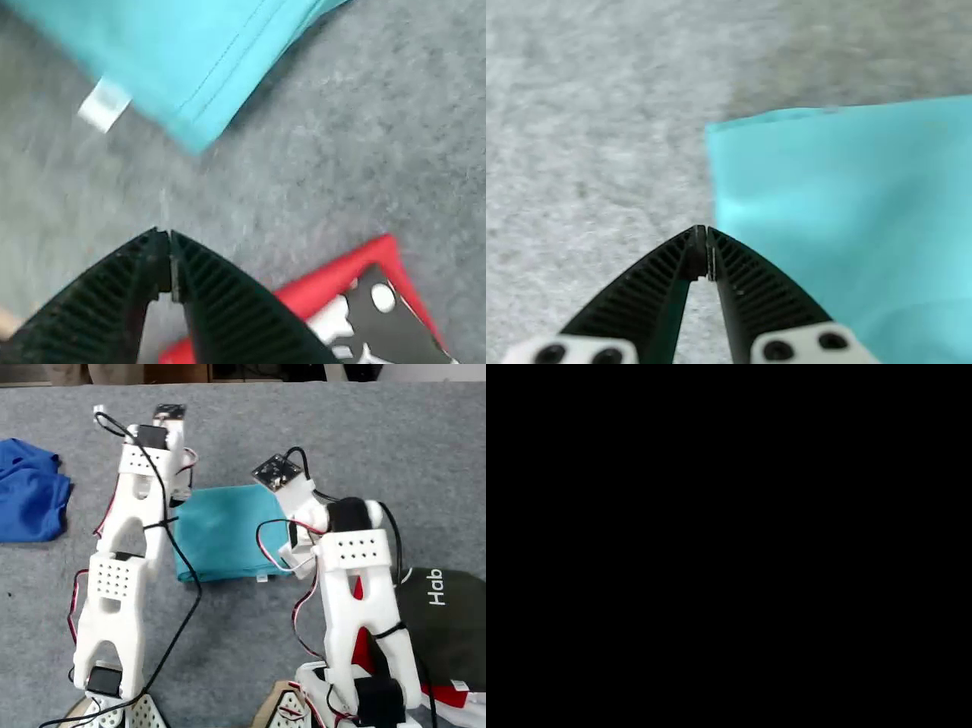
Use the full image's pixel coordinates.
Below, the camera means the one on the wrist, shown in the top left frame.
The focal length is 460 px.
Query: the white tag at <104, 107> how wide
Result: 1.6 centimetres
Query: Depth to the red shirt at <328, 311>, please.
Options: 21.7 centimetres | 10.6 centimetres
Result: 21.7 centimetres
